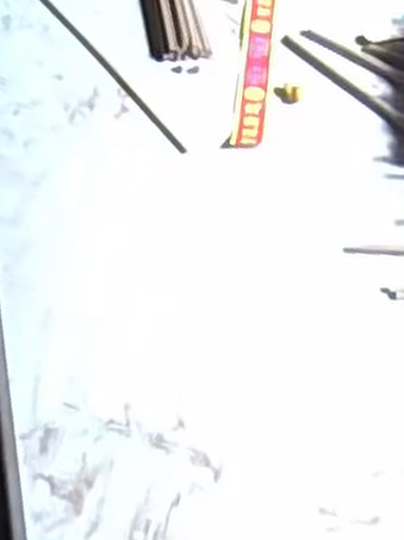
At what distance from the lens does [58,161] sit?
50.2 centimetres

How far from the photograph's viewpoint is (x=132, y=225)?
47.8 centimetres

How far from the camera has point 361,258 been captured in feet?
1.53

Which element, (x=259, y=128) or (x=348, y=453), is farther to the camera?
(x=259, y=128)

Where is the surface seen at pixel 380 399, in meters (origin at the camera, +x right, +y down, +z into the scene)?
(0.080, 0.058, 0.422)

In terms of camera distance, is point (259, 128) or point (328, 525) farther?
point (259, 128)

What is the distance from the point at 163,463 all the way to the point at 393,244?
0.16m

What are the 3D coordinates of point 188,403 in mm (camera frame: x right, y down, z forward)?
(-6, 60, 424)

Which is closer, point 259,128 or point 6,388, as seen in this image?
point 6,388

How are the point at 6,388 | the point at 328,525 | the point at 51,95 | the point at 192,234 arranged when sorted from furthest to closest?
the point at 51,95
the point at 192,234
the point at 6,388
the point at 328,525

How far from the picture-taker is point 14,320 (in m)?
0.45

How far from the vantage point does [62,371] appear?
433mm

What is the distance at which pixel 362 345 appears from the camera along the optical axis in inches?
17.24

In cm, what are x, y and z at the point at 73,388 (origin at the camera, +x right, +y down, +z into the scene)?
(-5.9, 5.4, 42.9)

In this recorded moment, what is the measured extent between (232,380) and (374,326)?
7.2 cm

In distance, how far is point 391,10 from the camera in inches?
21.89

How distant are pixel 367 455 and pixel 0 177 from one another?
0.777 feet

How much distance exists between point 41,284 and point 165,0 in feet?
0.65

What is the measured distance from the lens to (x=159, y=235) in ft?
1.56

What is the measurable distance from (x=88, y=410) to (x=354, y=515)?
0.12m

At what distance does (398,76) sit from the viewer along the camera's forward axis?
524mm

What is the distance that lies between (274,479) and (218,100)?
0.714 feet

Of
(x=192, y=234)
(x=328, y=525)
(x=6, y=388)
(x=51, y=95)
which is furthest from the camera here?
(x=51, y=95)
